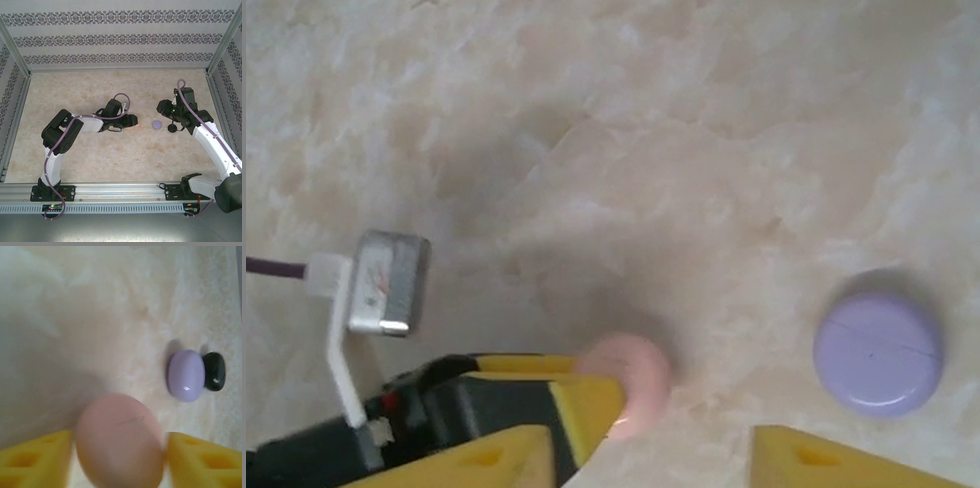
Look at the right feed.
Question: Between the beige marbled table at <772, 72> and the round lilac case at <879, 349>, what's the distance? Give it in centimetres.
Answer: I'd say 14.2cm.

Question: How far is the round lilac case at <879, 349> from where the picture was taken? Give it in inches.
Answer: Around 9.5in.

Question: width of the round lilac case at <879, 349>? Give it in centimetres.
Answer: Somewhere near 4.8cm.

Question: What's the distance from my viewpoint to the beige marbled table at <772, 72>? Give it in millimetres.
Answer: I'd say 306mm.

